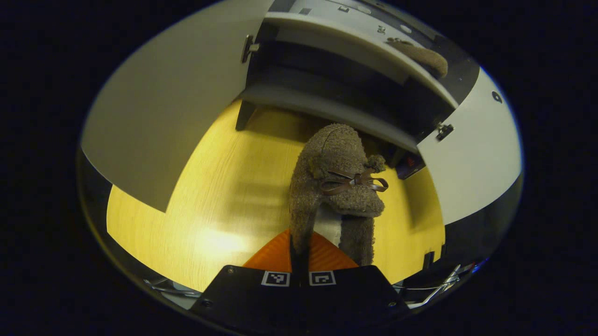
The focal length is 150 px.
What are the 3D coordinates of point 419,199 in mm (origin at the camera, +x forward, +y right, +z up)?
(374, 407, -120)

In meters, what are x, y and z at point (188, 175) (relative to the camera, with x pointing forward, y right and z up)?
(0.219, -0.203, -0.015)

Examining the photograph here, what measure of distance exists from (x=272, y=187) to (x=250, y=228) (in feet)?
0.29

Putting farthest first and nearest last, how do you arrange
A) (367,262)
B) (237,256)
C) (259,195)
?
(259,195) > (237,256) > (367,262)

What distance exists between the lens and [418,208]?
1.157ft

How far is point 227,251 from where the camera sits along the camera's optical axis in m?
0.18

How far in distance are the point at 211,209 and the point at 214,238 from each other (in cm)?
5.4

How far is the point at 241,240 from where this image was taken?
19.3cm

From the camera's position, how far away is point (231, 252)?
0.585ft

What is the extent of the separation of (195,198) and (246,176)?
0.10 m

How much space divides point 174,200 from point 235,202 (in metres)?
0.12

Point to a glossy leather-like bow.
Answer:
(355, 181)

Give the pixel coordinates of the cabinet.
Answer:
(336, 69)

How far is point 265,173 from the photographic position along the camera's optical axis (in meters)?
0.27

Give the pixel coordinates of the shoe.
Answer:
(336, 178)

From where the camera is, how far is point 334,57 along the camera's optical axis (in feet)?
1.11

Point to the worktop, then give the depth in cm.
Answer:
(219, 195), 21.9 cm

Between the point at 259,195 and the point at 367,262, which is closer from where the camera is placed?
the point at 367,262

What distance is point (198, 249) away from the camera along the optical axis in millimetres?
163

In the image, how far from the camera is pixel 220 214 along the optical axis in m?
0.20

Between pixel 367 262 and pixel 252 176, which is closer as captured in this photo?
pixel 367 262
